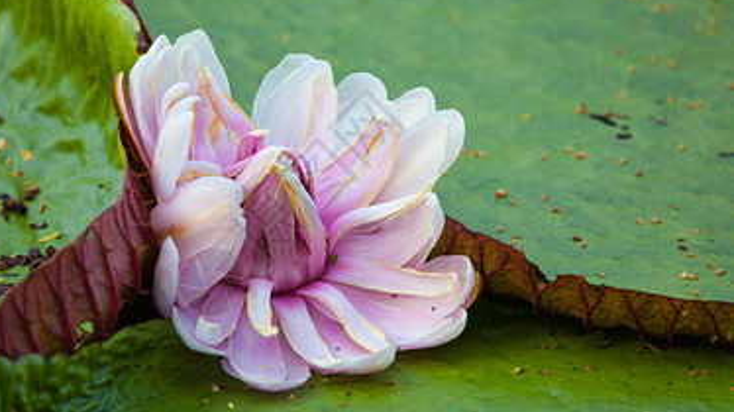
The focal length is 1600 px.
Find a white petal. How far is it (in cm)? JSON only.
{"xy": [395, 234], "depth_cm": 107.9}
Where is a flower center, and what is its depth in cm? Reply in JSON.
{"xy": [279, 224], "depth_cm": 104.3}
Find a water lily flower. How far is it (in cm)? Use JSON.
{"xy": [295, 216], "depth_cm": 104.1}
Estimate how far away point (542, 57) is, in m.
1.431
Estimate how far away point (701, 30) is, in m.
1.473
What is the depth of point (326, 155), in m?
1.111
